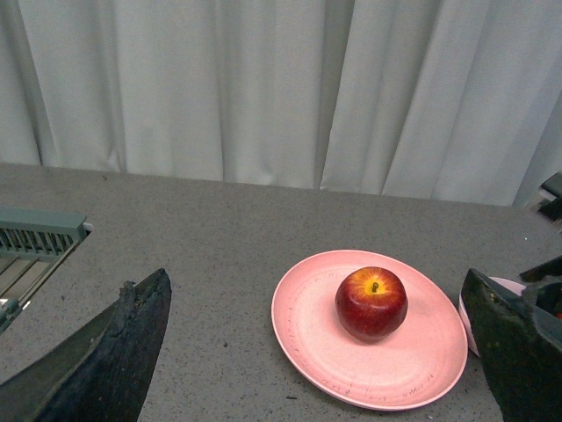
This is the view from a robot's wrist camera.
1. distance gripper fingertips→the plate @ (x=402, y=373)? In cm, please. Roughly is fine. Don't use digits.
thirty-four centimetres
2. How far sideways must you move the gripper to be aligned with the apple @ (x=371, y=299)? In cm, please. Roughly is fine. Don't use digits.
right nine centimetres
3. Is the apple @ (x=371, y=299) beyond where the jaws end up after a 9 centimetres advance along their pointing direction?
yes
